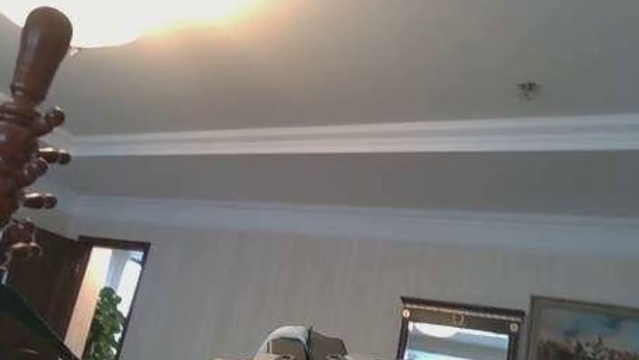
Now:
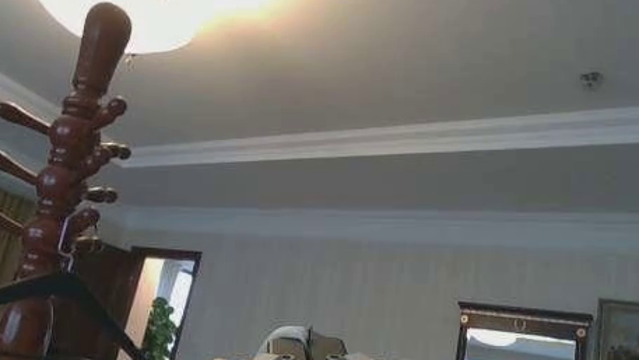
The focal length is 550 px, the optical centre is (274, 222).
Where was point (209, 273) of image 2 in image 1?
[158, 264]
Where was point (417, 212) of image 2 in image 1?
[364, 208]
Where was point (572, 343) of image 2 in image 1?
[505, 337]
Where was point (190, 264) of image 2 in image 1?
[139, 254]
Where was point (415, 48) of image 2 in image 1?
[363, 51]
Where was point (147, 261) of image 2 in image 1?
[94, 250]
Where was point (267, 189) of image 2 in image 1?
[217, 182]
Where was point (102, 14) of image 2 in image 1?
[42, 21]
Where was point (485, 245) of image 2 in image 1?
[428, 242]
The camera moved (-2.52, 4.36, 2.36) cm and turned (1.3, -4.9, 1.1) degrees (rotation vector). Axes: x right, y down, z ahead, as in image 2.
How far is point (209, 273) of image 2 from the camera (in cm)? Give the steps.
In image 1: (158, 264)
Lens distortion: small
Without the rotation = (158, 264) rotated by (-1.3, 4.9, -1.1) degrees = (207, 278)
Parallax in y = 278 - 273 = 5 px, too small to triangulate
Depth by eye ≈ 474.3 cm
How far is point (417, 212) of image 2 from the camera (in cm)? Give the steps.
In image 1: (364, 208)
Lens distortion: small
Without the rotation = (364, 208) rotated by (-1.3, 4.9, -1.1) degrees = (413, 218)
Parallax in y = 218 - 212 = 6 px, too small to triangulate
Depth by eye ≈ 380.6 cm
